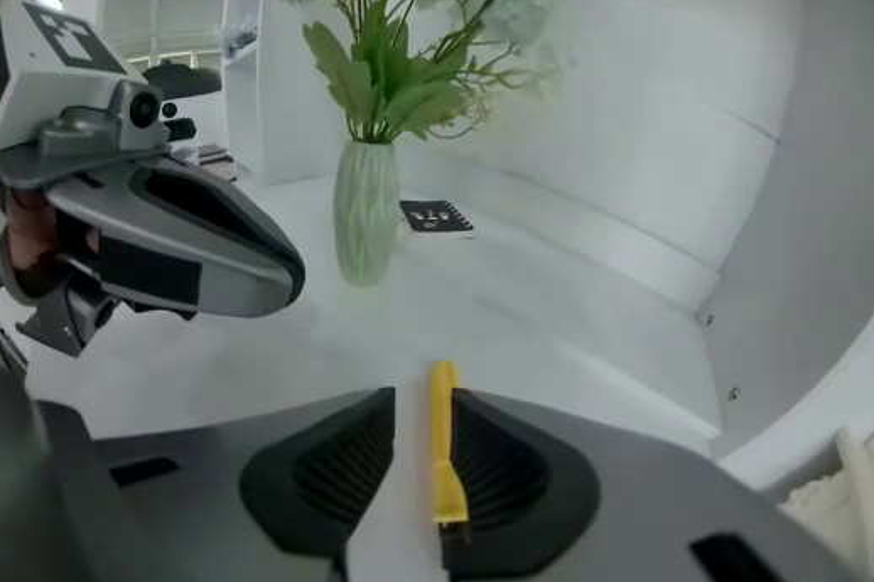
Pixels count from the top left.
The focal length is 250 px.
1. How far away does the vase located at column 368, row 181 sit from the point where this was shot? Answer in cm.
I'd estimate 17.2 cm.
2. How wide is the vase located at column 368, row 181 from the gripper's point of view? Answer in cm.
I'd say 4.9 cm.
